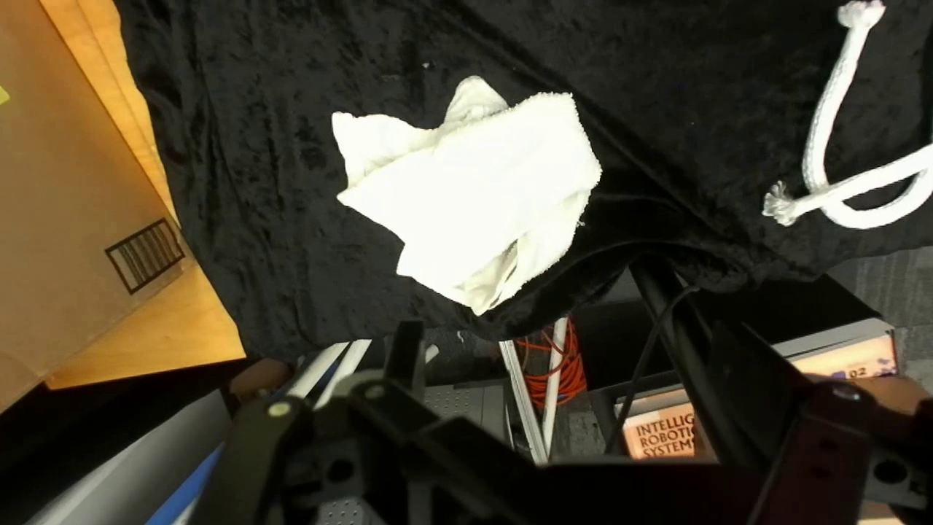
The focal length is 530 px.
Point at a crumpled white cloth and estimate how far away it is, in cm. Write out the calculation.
Position in the image: (482, 197)
Endpoints: (376, 223), (598, 162)
Span in pixels = sqrt((598 - 376)^2 + (223 - 162)^2) = 230 px
Actual span: about 17.1 cm
Depth = focal length * actual span / span in pixels = 530 * 17.1 / 230 = 39.4 cm
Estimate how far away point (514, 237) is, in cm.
40.6
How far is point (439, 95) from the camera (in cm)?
40.9
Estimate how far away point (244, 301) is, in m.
0.49
